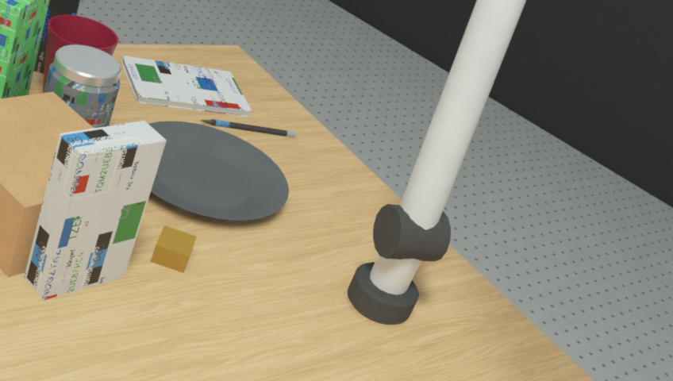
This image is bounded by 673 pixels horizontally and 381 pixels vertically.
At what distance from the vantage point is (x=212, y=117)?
1.42 meters

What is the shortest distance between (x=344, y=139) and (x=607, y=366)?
113.5 centimetres

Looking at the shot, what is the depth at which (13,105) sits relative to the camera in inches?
42.98

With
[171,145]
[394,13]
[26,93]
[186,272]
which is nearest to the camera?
[186,272]

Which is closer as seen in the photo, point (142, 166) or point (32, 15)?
point (142, 166)

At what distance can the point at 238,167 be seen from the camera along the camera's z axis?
1319 mm

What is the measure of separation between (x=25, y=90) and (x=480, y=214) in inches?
86.00

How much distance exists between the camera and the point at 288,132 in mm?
1444

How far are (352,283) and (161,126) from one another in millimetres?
351

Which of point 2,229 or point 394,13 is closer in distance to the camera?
point 2,229

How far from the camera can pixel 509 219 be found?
325.8 centimetres

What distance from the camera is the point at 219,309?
1.07 meters

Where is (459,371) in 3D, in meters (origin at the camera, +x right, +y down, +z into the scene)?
(0.138, 0.204, 1.123)

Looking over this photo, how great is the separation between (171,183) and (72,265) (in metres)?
0.27

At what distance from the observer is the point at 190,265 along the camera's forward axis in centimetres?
111.3

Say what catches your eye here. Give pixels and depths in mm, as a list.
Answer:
- box [93,207]: 952 mm
- plate [217,173]: 1289 mm

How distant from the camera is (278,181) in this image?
1301 mm

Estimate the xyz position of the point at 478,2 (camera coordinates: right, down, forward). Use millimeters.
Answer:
(144, -191, 1013)
